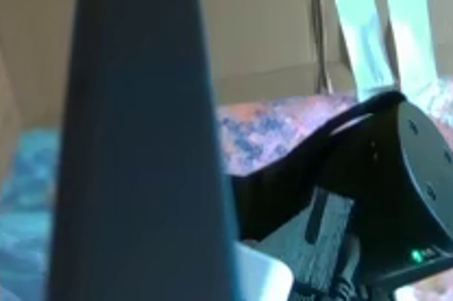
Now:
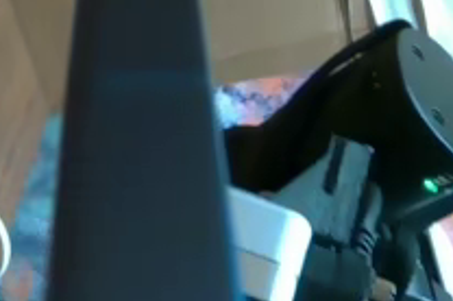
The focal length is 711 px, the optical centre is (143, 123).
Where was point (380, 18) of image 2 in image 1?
[353, 55]
